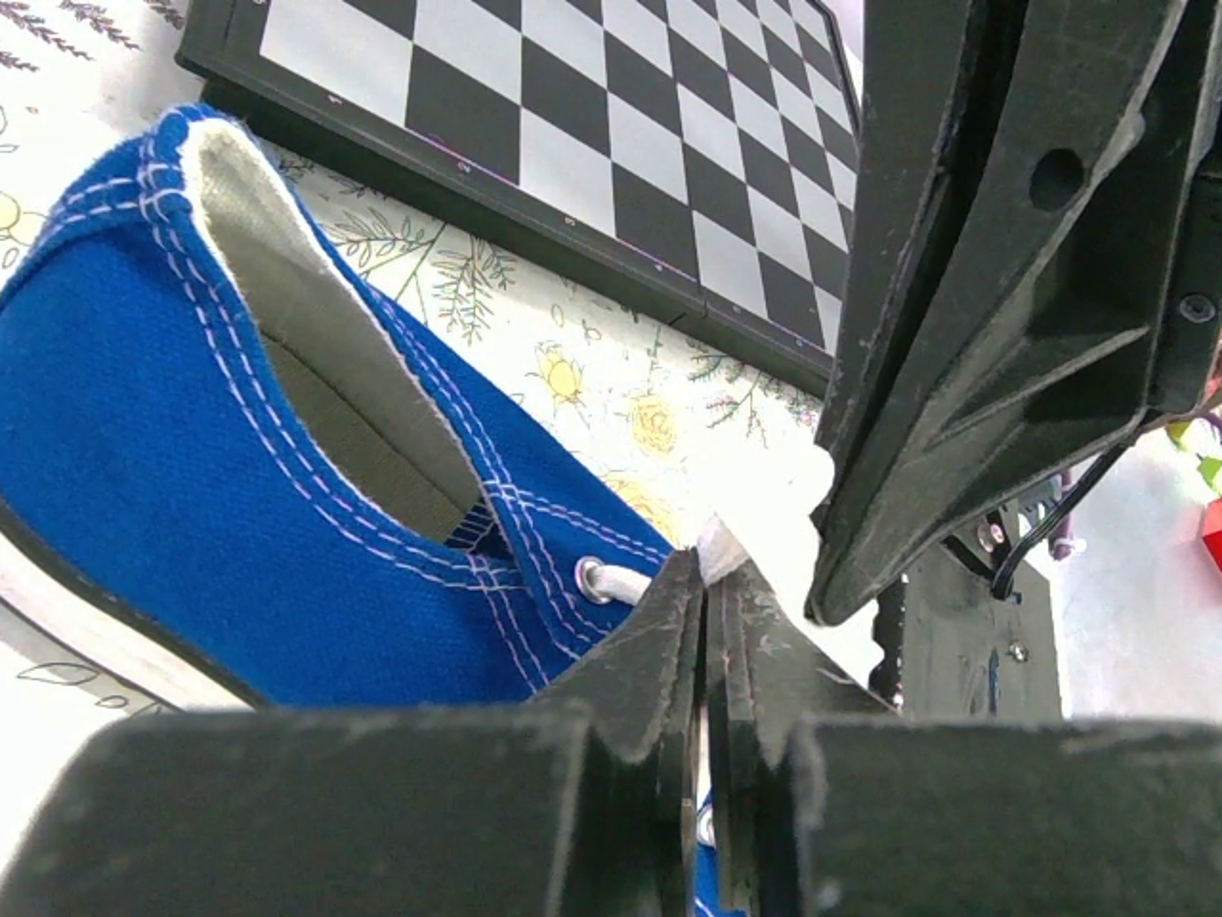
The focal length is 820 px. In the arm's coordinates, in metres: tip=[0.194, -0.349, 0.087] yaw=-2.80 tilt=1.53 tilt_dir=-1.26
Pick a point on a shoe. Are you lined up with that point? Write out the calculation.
Shoe: at (243, 488)
Going straight down, the gripper lands at: (715, 570)
Offset right in the picture ≈ -0.073 m
Offset up in the picture ≈ -0.006 m, ignoring height (the point only appears above the landing spot because of the viewpoint)
Picture right, in the arm's axes = (cos(yaw), sin(yaw)) = (cos(-2.80), sin(-2.80)) = (-0.942, -0.335)
Picture up, in the arm's axes = (-sin(yaw), cos(yaw)) = (0.335, -0.942)
Move = offset right × picture right + offset up × picture up = -0.073 × (-0.942, -0.335) + (-0.006) × (0.335, -0.942) = (0.067, 0.030) m
Goal = tip + move = (0.194, -0.349) + (0.067, 0.030) = (0.261, -0.319) m
Distance to move = √(0.067² + 0.030²) = 0.073 m
Lined up (within 0.02 m)? 0.073 ≥ 0.02, so no
